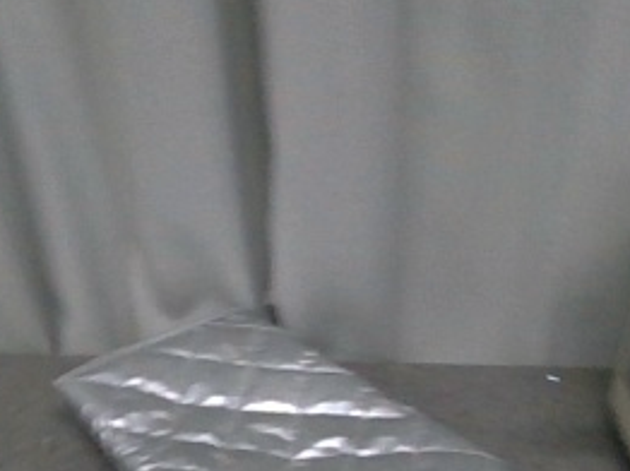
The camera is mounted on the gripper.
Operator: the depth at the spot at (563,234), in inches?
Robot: 24.8 in
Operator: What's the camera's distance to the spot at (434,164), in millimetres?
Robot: 617 mm
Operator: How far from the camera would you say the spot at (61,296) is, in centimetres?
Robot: 65.5 cm
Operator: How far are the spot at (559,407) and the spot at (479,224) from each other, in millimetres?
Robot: 131 mm
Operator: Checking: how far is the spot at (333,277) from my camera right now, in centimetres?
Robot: 63.4 cm
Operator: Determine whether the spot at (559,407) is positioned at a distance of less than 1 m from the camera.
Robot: yep
